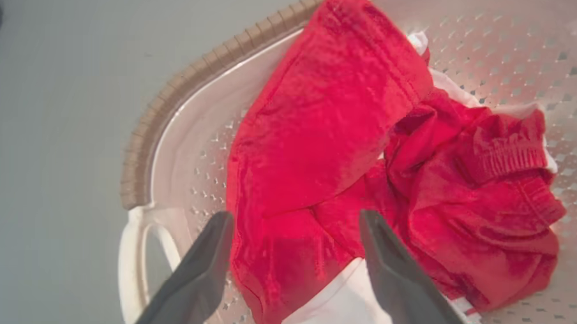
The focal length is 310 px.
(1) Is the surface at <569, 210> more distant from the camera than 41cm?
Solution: No
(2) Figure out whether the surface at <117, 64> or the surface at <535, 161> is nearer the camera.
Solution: The surface at <535, 161>
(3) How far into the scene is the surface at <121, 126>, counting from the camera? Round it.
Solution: 35cm
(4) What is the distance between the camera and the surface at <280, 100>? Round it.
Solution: 17cm
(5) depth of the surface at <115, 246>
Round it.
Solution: 32cm
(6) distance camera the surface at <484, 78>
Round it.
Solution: 22cm
